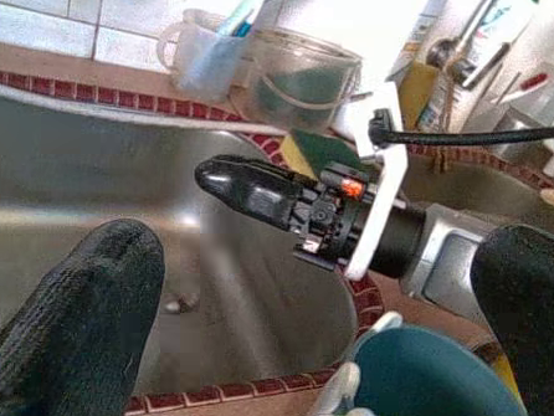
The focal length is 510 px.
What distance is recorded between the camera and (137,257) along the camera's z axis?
0.088 m

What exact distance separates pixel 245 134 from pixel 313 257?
262 millimetres

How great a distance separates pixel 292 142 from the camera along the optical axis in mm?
499

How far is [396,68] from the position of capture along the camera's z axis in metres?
0.573

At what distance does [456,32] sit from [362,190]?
0.501m

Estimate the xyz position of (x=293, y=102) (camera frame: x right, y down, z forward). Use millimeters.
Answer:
(17, -109, 515)

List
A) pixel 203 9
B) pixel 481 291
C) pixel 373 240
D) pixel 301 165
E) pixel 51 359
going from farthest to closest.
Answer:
1. pixel 203 9
2. pixel 301 165
3. pixel 373 240
4. pixel 481 291
5. pixel 51 359

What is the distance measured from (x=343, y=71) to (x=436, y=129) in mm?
239

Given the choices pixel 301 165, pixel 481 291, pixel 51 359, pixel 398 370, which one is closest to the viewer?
pixel 51 359

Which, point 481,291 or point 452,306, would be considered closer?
point 481,291

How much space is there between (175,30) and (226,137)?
0.123 meters

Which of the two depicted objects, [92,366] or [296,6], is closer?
[92,366]

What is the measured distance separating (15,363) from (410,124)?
0.707 m

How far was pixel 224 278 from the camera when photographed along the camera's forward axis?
54.9 cm

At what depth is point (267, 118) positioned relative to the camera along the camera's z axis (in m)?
0.533

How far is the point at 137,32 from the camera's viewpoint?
0.534 m

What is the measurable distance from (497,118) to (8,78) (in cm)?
64.3

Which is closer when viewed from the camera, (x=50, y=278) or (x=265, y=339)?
(x=50, y=278)

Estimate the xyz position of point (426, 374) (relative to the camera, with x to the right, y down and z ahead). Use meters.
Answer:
(0.069, 0.077, 0.228)

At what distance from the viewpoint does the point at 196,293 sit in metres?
0.537

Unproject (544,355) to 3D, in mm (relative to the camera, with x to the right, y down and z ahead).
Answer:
(42, 23, 78)

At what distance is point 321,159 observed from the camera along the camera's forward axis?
1.581 ft

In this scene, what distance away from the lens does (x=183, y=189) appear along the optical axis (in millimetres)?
563
